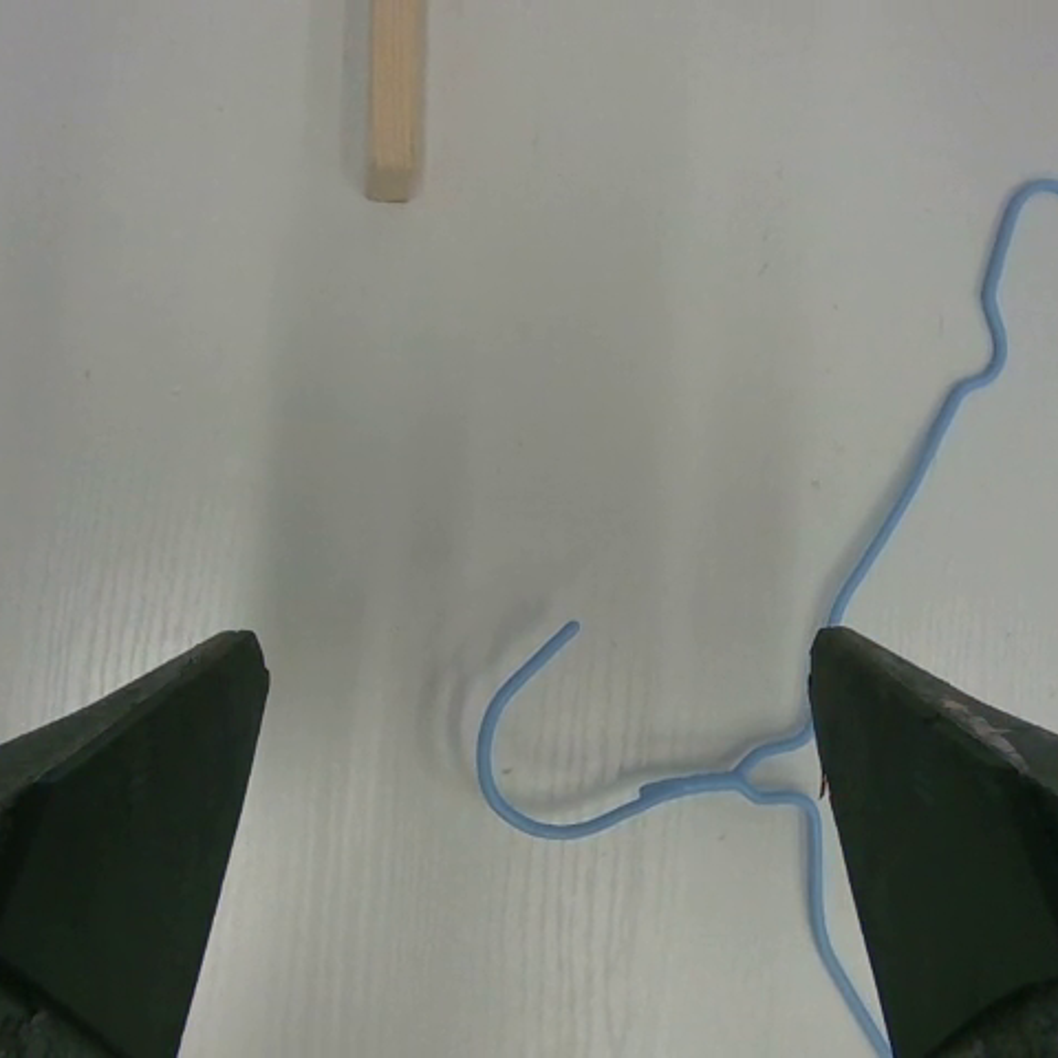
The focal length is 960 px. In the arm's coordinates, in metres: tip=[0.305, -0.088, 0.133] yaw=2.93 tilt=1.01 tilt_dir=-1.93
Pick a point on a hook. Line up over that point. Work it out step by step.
Hook: pixel (488, 750)
Going straight down, the gripper lands at: (442, 647)
Error right in the picture ≈ 0.013 m
Error up in the picture ≈ -0.029 m
Picture right, in the arm's axes = (cos(yaw), sin(yaw)) = (cos(2.93), sin(2.93)) = (-0.978, 0.210)
Picture up, in the arm's axes = (-sin(yaw), cos(yaw)) = (-0.210, -0.978)
Move = error right × picture right + error up × picture up = 0.013 × (-0.978, 0.210) + (-0.029) × (-0.210, -0.978) = (-0.007, 0.031) m
Target = tip + move = (0.305, -0.088) + (-0.007, 0.031) = (0.298, -0.057) m
Length of the move = √((-0.007)² + 0.031²) = 0.032 m
Lined up before moving (within 0.02 m)? 0.032 ≥ 0.02, so no
